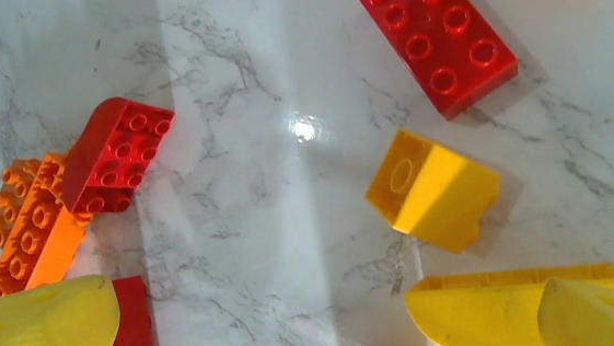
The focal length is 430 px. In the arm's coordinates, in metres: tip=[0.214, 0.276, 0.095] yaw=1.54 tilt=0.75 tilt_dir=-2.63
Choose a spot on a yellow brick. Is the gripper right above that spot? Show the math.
Yellow brick: pixel (432, 189)
Where the gripper would land: (421, 265)
Gap right in the image ≈ 0.012 m
Gap up in the image ≈ 0.027 m
Image right, in the arm's axes = (cos(yaw), sin(yaw)) = (cos(1.54), sin(1.54)) = (0.031, 1.000)
Image up, in the arm's axes = (-sin(yaw), cos(yaw)) = (-1.000, 0.031)
Move = gap right × image right + gap up × image up = 0.012 × (0.031, 1.000) + 0.027 × (-1.000, 0.031) = (-0.027, 0.013) m
New position = tip + move = (0.214, 0.276) + (-0.027, 0.013) = (0.187, 0.289) m
Length of the move = √((-0.027)² + 0.013²) = 0.030 m
Lined up (within 0.02 m)? 0.030 ≥ 0.02, so no
